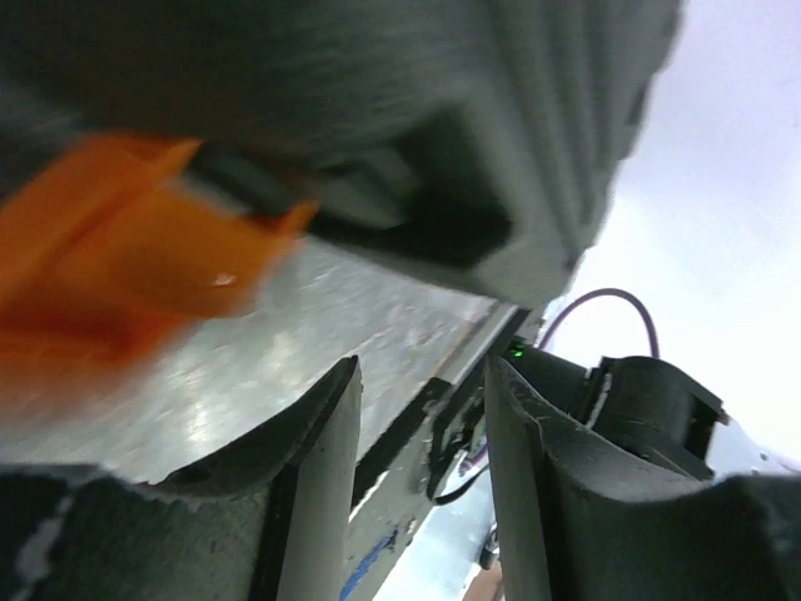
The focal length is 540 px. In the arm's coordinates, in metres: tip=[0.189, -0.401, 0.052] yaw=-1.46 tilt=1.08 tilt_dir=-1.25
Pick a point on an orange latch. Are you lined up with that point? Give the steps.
Orange latch: pixel (105, 259)
Going straight down, the gripper lands at: (298, 320)
Error right in the picture ≈ -0.060 m
Error up in the picture ≈ 0.070 m
Picture right, in the arm's axes = (cos(yaw), sin(yaw)) = (cos(-1.46), sin(-1.46)) = (0.111, -0.994)
Picture up, in the arm's axes = (-sin(yaw), cos(yaw)) = (0.994, 0.111)
Move = error right × picture right + error up × picture up = -0.060 × (0.111, -0.994) + 0.070 × (0.994, 0.111) = (0.063, 0.067) m
New position = tip + move = (0.189, -0.401) + (0.063, 0.067) = (0.252, -0.334) m
Length of the move = √(0.063² + 0.067²) = 0.092 m
Lined up (within 0.02 m)? 0.092 ≥ 0.02, so no
